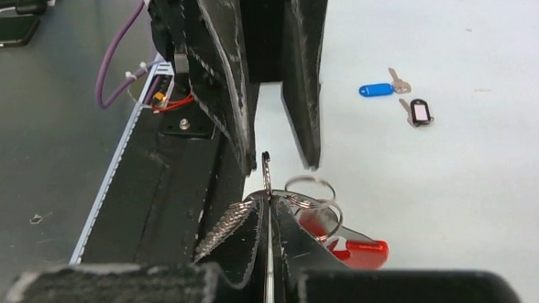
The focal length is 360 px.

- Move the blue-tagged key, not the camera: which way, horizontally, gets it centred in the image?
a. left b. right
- a
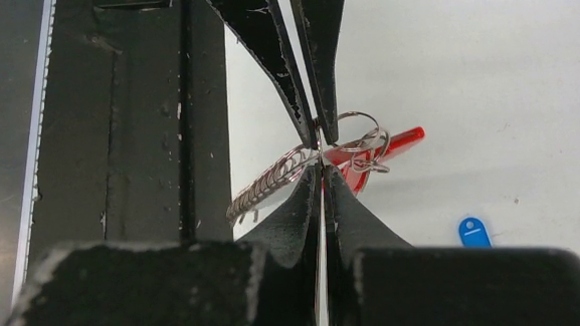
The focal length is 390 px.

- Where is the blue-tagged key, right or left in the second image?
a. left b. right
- b
